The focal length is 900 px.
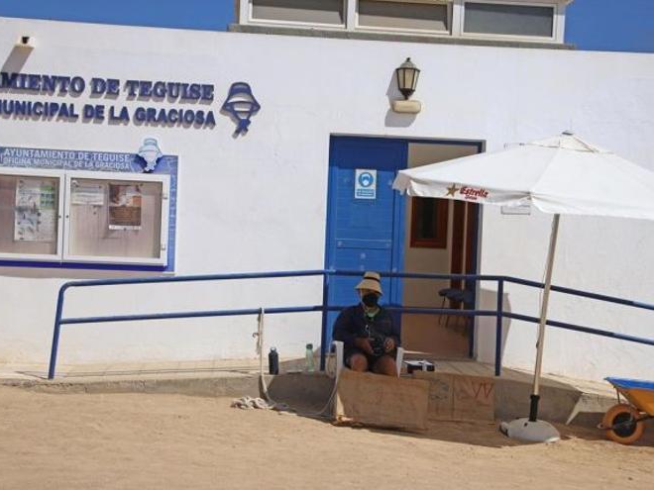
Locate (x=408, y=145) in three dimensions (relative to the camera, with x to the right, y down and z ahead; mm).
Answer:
(871, -1065, 9578)

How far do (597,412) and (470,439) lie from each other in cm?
153

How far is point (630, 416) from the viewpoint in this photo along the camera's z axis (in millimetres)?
7905

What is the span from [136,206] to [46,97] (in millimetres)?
1408

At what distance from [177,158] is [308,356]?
245 cm

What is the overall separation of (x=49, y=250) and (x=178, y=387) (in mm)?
2246

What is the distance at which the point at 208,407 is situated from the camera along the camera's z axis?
773 centimetres

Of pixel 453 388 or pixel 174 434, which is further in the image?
pixel 453 388

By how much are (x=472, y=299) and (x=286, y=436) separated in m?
3.52

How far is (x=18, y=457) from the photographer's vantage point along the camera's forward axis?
5999mm

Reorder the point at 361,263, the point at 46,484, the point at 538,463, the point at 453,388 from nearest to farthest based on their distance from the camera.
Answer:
the point at 46,484 → the point at 538,463 → the point at 453,388 → the point at 361,263

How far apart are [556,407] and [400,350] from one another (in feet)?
5.49

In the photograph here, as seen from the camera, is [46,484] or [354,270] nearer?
[46,484]

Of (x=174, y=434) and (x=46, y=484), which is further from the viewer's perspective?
(x=174, y=434)

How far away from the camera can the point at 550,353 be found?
9362 mm

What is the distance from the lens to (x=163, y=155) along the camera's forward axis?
9.18m

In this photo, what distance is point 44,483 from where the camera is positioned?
548 cm

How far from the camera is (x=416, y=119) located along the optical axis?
30.7ft

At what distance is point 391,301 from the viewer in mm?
9605

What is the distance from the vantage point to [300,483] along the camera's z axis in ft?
18.9

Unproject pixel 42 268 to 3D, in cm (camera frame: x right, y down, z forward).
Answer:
(-287, 24, 914)

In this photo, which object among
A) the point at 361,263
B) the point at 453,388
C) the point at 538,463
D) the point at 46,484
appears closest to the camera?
the point at 46,484

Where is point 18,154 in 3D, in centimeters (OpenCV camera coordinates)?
(-311, -91, 914)
